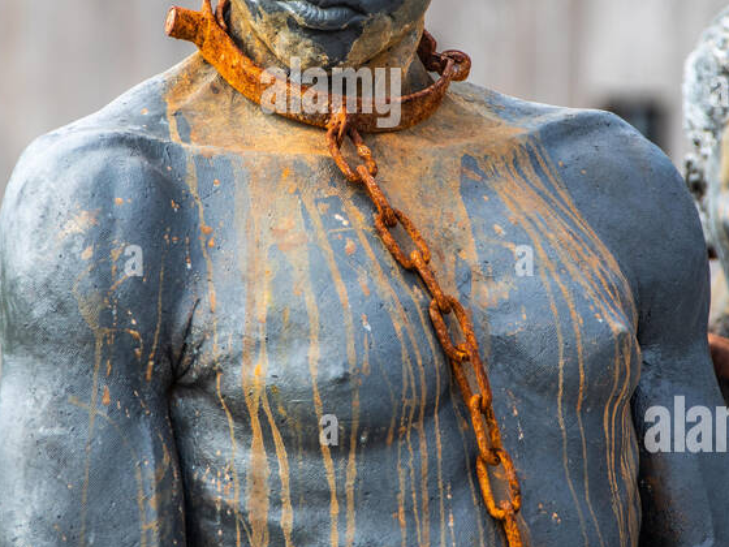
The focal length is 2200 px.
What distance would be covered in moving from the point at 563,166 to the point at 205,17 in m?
0.52

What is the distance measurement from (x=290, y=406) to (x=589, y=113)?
0.70m

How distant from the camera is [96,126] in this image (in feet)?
8.94

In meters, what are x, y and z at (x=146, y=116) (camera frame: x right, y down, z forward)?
(-0.28, -0.20, 2.78)

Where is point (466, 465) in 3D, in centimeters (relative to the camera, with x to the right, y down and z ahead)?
(12, 23, 269)

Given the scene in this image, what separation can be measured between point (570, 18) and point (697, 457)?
3.45m

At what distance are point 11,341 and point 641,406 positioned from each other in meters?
0.84

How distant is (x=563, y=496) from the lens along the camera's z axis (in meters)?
2.73

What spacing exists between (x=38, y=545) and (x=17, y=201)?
0.42 metres

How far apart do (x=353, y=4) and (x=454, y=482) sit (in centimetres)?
60

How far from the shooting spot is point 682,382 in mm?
2943

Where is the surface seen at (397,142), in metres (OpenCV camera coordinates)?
(0.04, -0.17, 2.86)

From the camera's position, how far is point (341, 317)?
2632mm

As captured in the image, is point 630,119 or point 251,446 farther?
point 630,119

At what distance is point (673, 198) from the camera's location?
299cm

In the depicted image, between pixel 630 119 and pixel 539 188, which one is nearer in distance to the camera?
pixel 539 188

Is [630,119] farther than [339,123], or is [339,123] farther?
[630,119]

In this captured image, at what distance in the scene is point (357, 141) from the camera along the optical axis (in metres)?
2.79

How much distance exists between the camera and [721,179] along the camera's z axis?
388 cm

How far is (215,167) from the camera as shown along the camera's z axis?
9.00 feet

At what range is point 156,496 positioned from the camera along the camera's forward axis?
259 cm
